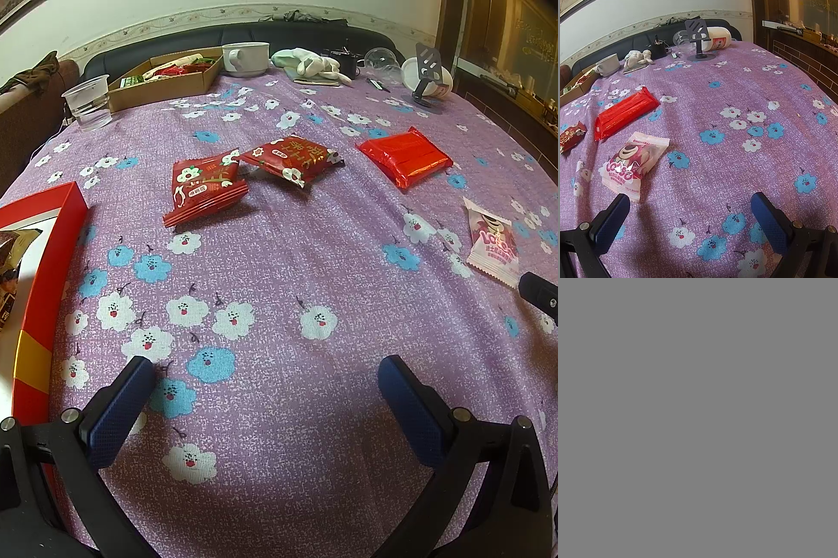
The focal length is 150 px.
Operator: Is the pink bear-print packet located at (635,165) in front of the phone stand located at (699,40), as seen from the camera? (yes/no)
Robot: yes
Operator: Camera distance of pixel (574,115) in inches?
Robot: approx. 10.0 inches
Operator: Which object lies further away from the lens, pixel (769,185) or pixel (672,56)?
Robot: pixel (672,56)
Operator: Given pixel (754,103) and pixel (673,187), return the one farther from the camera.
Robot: pixel (754,103)
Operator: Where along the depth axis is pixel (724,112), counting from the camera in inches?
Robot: approx. 7.5 inches
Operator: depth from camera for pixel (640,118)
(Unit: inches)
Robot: approx. 8.0 inches
